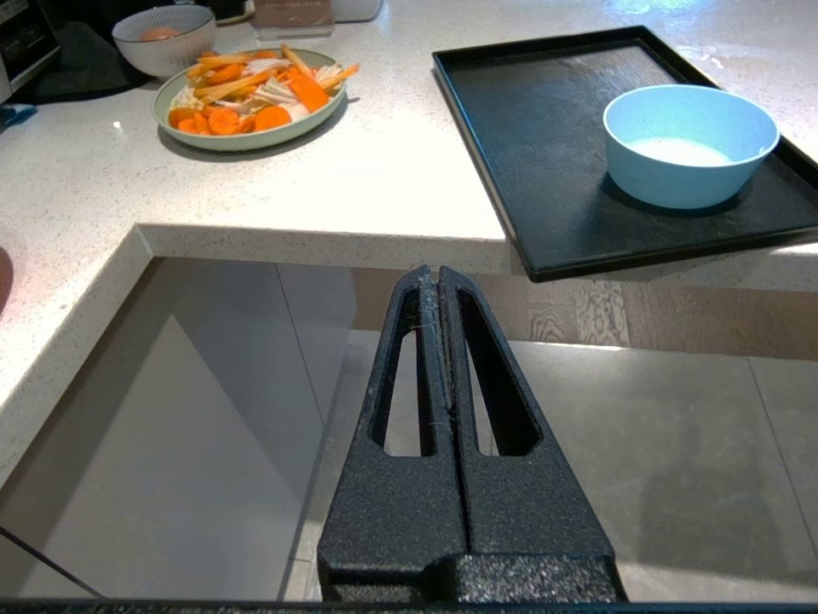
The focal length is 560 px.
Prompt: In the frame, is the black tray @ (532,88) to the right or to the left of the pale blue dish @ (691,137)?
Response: Left.

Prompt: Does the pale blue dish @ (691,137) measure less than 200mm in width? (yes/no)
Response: Yes.

